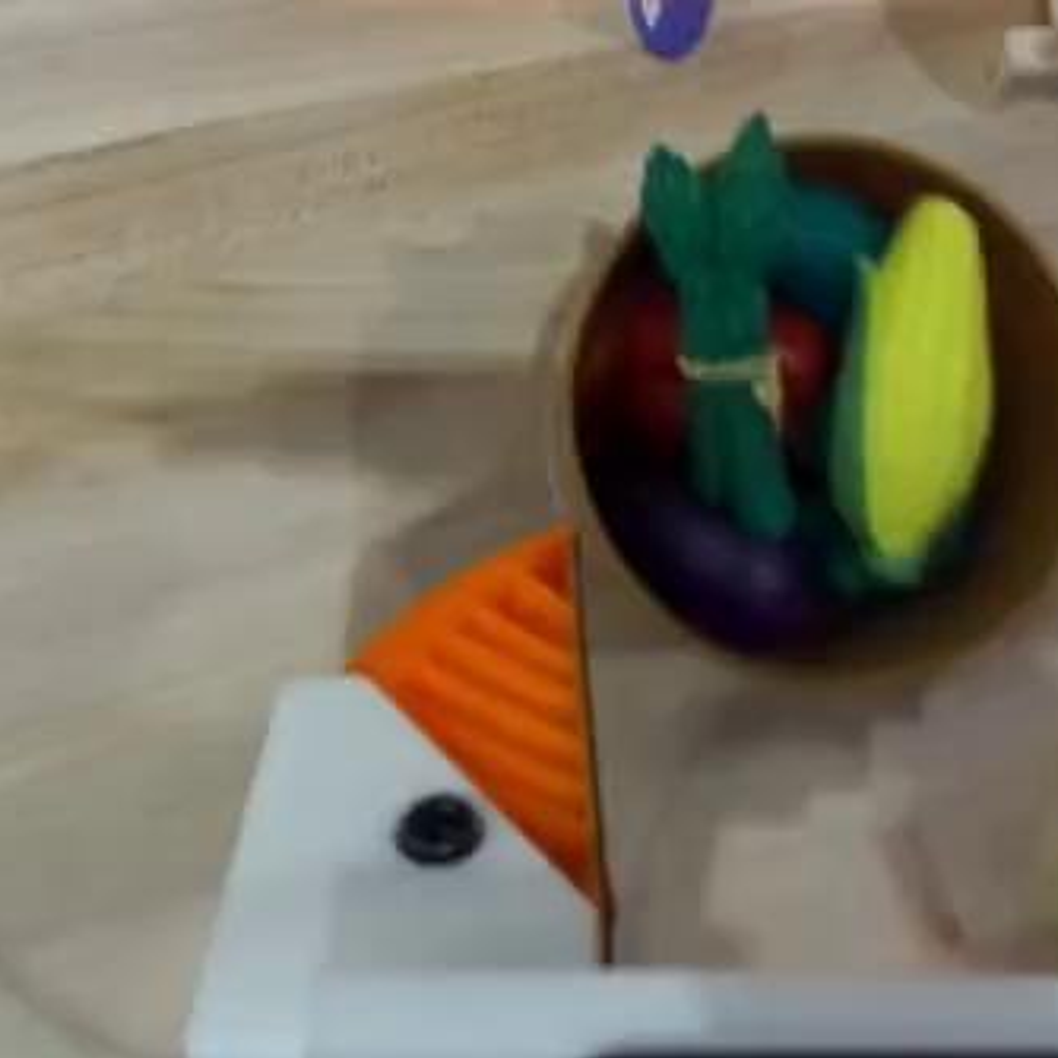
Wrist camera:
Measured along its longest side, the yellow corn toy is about 104 mm.
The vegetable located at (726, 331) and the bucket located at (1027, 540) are 100 mm apart.
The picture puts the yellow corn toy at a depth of 278 mm.
